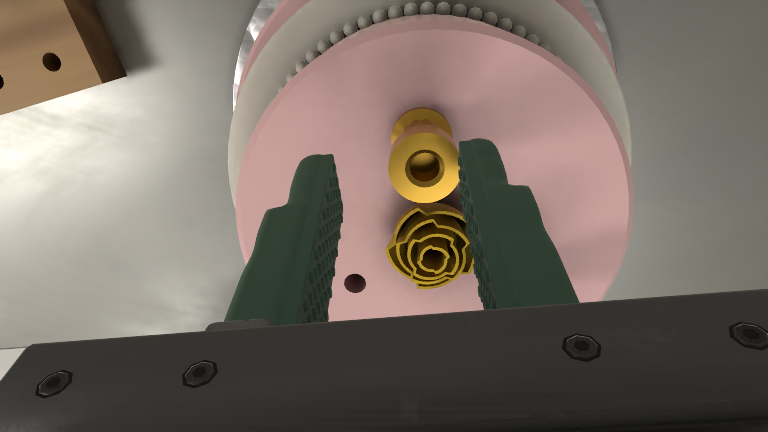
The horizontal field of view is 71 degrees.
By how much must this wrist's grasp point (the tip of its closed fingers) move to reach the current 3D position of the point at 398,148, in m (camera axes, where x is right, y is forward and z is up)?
(0.000, 0.012, 0.010)

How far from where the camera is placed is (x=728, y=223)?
1.508ft

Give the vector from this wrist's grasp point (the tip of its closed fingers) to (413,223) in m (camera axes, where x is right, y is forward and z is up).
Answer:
(0.007, 0.050, -0.015)

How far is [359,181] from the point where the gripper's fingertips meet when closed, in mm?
63

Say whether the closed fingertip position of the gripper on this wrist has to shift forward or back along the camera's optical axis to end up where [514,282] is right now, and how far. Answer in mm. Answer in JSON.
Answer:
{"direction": "back", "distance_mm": 63}

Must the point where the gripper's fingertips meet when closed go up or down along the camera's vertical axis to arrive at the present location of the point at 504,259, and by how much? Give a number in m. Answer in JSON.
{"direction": "down", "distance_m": 0.021}

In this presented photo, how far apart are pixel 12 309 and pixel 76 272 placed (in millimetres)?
83

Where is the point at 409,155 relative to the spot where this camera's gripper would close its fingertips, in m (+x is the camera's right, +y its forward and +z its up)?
(0.004, 0.012, 0.008)

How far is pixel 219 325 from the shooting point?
95 mm

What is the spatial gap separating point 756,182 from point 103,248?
0.56 m

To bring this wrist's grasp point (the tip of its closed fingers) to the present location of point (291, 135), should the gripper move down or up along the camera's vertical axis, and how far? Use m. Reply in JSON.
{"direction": "up", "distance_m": 0.020}

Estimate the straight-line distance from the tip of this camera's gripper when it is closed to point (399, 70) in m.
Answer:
0.06

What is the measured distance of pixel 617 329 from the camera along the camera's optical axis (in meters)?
0.07

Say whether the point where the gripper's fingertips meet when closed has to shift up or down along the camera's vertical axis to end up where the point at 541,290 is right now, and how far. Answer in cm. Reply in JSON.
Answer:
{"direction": "down", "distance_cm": 2.5}

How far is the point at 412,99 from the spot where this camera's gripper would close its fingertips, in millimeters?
58

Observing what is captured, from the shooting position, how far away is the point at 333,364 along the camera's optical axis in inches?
2.83

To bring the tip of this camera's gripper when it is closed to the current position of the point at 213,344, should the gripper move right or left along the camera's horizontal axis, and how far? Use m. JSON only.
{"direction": "left", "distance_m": 0.029}

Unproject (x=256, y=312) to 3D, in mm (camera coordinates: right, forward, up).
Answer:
(-24, 101, -18)

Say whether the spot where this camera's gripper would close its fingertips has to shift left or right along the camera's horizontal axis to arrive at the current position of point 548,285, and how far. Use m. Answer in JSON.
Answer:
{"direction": "right", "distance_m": 0.025}

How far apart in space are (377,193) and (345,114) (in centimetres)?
3.5
